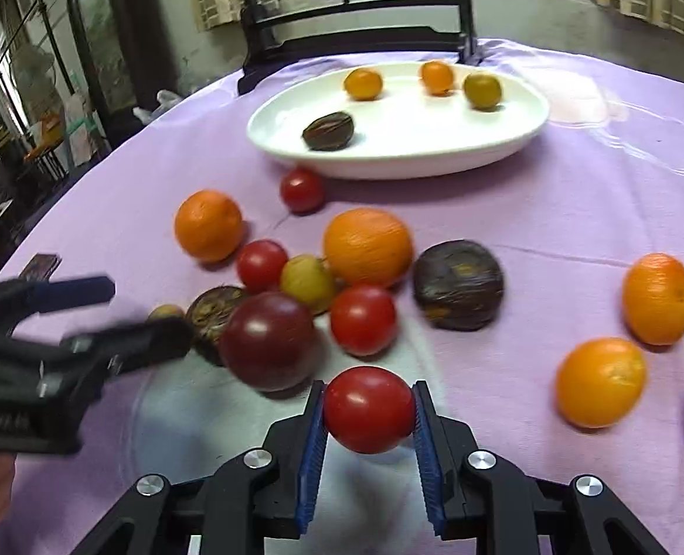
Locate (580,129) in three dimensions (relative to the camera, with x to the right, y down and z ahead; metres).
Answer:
(0.214, -0.142, 0.258)

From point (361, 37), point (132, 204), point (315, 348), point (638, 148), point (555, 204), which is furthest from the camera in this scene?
point (361, 37)

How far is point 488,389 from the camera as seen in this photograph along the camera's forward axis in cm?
13.4

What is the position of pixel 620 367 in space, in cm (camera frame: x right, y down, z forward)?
(9.4, 2.9, 9.2)

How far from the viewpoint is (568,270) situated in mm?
165

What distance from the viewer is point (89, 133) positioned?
141.4 centimetres

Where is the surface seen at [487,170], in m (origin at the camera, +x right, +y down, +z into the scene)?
(0.103, -0.079, 0.237)

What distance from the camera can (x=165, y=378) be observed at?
17.0 centimetres

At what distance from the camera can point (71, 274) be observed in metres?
0.268

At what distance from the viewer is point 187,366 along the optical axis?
0.568ft

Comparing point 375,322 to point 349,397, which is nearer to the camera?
point 349,397

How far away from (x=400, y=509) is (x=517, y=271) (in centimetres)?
12.9

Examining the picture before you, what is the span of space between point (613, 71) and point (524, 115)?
0.939 feet

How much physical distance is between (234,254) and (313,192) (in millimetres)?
64

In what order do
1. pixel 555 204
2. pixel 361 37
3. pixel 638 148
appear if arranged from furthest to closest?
pixel 361 37, pixel 638 148, pixel 555 204

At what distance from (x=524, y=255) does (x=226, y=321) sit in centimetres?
15.6

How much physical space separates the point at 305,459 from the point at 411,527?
6.1 centimetres

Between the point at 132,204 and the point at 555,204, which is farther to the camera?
the point at 132,204

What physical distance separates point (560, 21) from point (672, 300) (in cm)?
104.2

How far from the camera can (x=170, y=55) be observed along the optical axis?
130.2 centimetres

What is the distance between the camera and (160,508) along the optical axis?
0.056 m

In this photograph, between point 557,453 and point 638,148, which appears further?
point 638,148

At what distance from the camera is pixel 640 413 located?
0.105 metres
